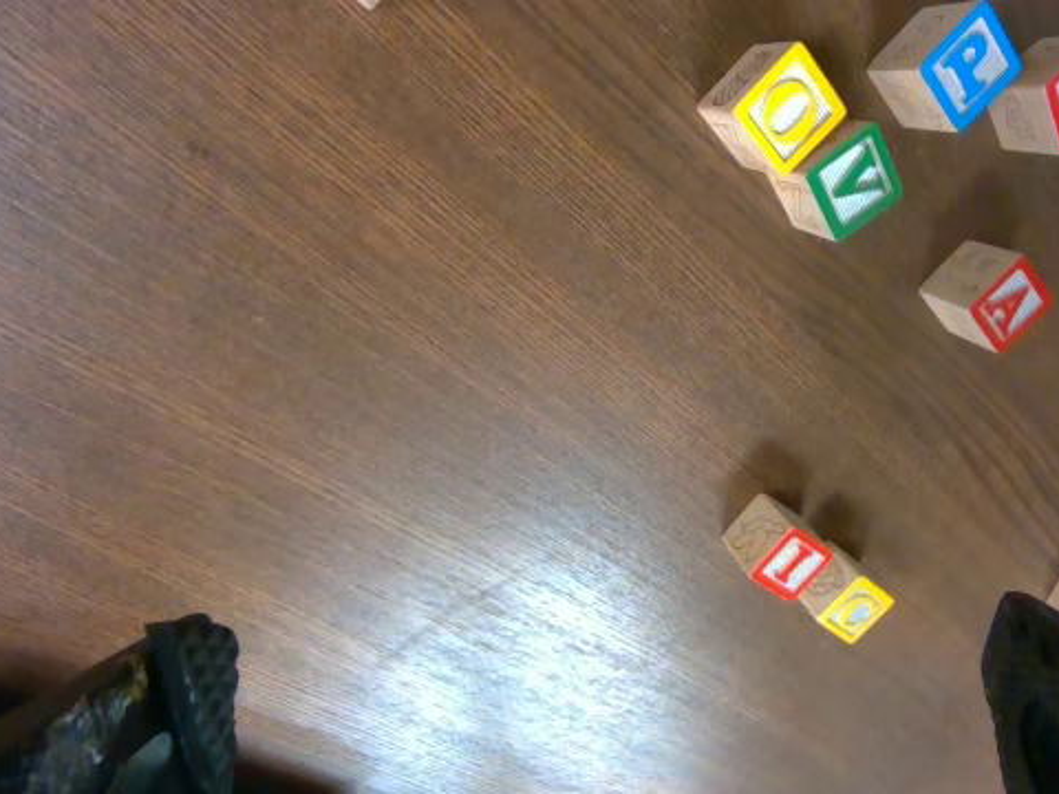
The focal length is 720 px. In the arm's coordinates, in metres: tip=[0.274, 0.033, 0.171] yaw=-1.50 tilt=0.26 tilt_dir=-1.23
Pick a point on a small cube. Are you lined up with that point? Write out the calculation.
Small cube: pixel (839, 190)
Going straight down, the gripper lands at: (461, 304)
Error right in the image ≈ 0.128 m
Error up in the image ≈ 0.041 m
Image right, in the arm's axes = (cos(yaw), sin(yaw)) = (cos(-1.50), sin(-1.50)) = (0.071, -0.997)
Image up, in the arm's axes = (-sin(yaw), cos(yaw)) = (0.997, 0.071)
Move = error right * image right + error up * image up = 0.128 * (0.071, -0.997) + 0.041 * (0.997, 0.071) = (0.050, -0.125) m
Target = tip + move = (0.274, 0.033) + (0.050, -0.125) = (0.324, -0.092) m
Length of the move = sqrt(0.050^2 + (-0.125)^2) = 0.135 m
Lined up (within 0.02 m)? 0.135 >= 0.02, so no
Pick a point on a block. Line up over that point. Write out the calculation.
Block: pixel (987, 296)
Going straight down, the gripper lands at: (461, 304)
Error right in the image ≈ 0.200 m
Error up in the image ≈ 0.000 m
Image right, in the arm's axes = (cos(yaw), sin(yaw)) = (cos(-1.50), sin(-1.50)) = (0.071, -0.997)
Image up, in the arm's axes = (-sin(yaw), cos(yaw)) = (0.997, 0.071)
Move = error right * image right + error up * image up = 0.200 * (0.071, -0.997) + 0.000 * (0.997, 0.071) = (0.014, -0.199) m
Target = tip + move = (0.274, 0.033) + (0.014, -0.199) = (0.288, -0.166) m
Length of the move = sqrt(0.014^2 + (-0.199)^2) = 0.199 m
Lined up already (within 0.02 m)? 0.199 >= 0.02, so no
